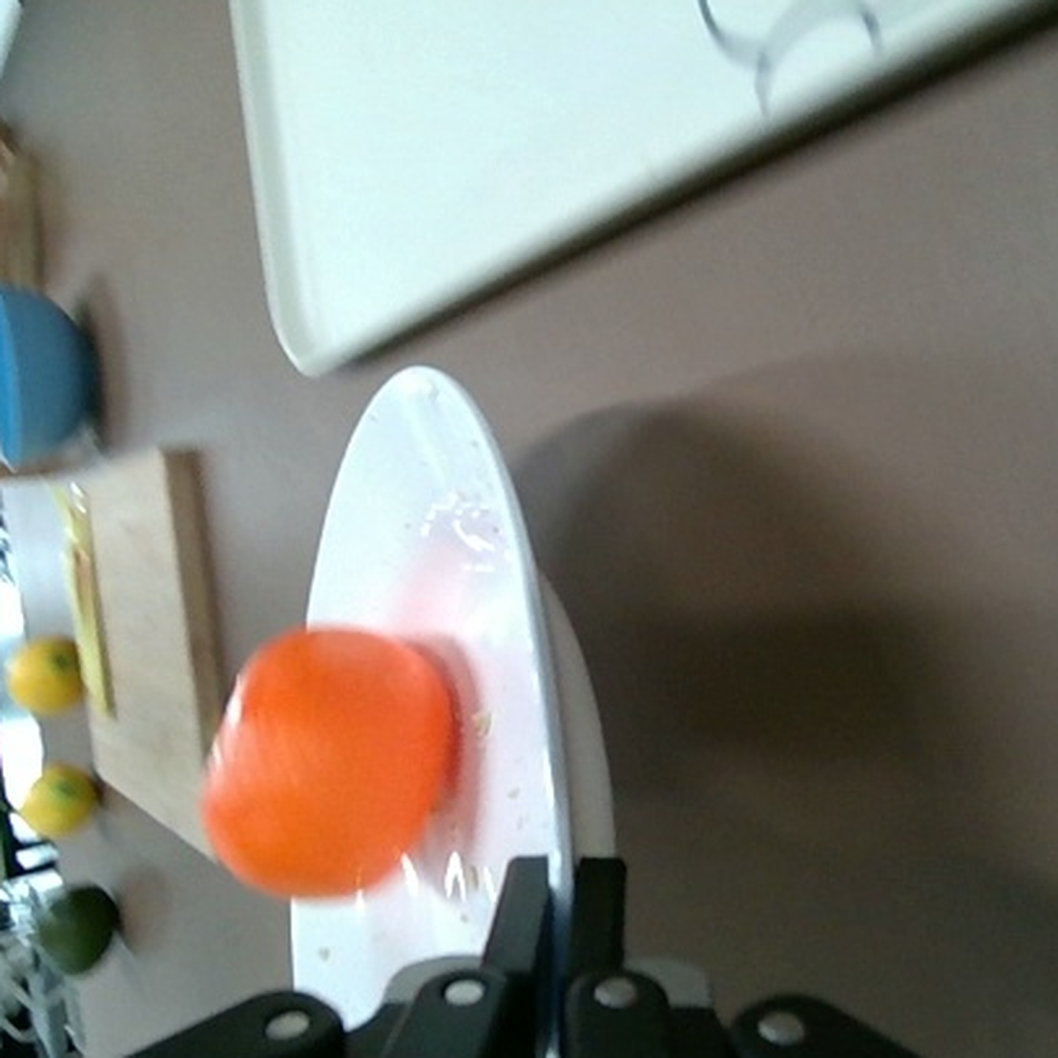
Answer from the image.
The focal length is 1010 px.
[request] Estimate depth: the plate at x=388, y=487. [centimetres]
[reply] 25.8 cm, roughly.
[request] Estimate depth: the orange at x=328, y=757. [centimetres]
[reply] 23.1 cm, roughly.
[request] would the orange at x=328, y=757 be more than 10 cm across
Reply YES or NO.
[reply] NO
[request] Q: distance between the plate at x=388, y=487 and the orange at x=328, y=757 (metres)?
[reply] Close to 0.070 m.
